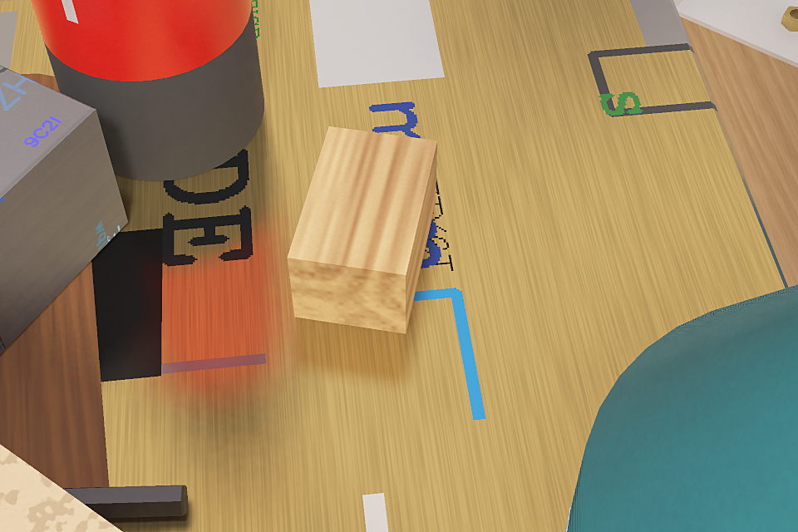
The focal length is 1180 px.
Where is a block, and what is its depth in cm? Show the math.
Pixel: (364, 229)
Edges: (340, 323), (382, 134)
Size in the image = √((382 - 340)² + (323 - 134)²) = 194 px
Real size ≈ 5.4 cm
Distance = focal length · real size / size in the image = 1180 · 5.4 / 194 = 32.8 cm
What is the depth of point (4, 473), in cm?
15.7
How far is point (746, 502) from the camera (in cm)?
12.3
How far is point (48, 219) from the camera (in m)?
0.306
